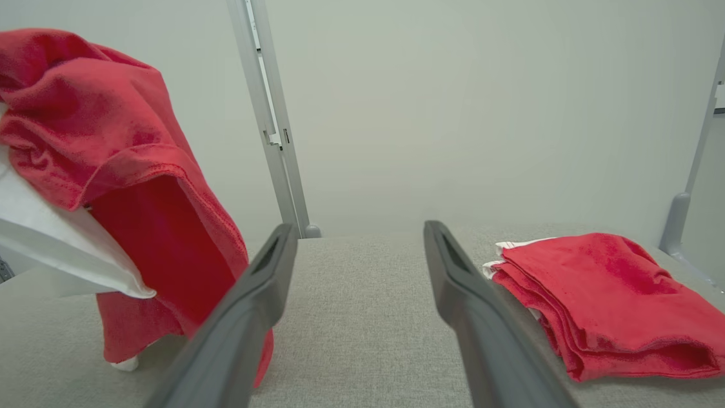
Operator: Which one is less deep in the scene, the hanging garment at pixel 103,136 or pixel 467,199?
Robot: The hanging garment at pixel 103,136, it seems.
